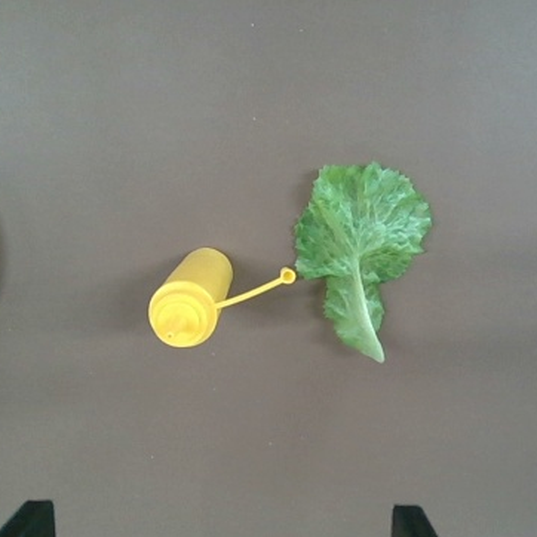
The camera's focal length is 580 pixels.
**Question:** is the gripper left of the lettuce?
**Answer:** Yes.

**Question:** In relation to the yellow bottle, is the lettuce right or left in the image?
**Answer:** right

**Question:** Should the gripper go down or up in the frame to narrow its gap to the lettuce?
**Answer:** up

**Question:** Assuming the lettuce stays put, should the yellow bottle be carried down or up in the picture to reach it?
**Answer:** up

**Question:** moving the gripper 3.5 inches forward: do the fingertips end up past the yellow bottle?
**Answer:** No.

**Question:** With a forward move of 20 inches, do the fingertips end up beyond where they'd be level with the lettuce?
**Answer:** Yes.

